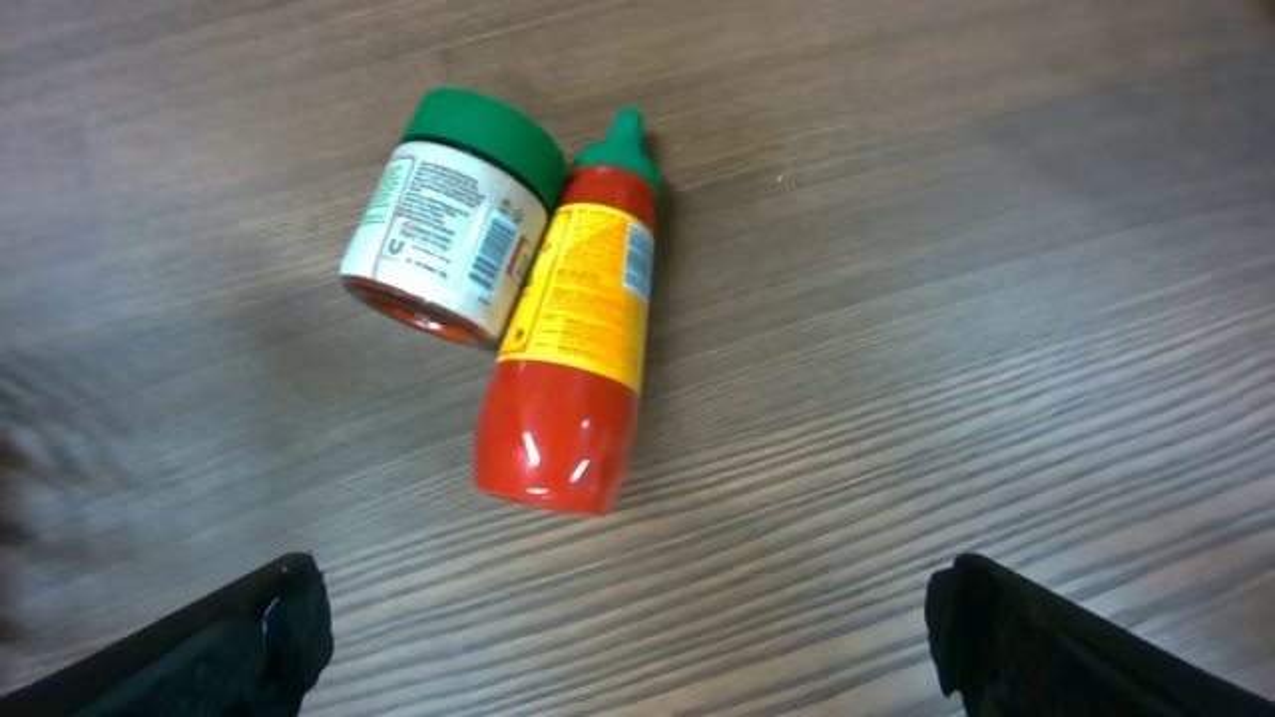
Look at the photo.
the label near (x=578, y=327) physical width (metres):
0.05
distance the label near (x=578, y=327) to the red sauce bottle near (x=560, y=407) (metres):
0.03
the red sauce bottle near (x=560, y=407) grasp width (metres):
0.05
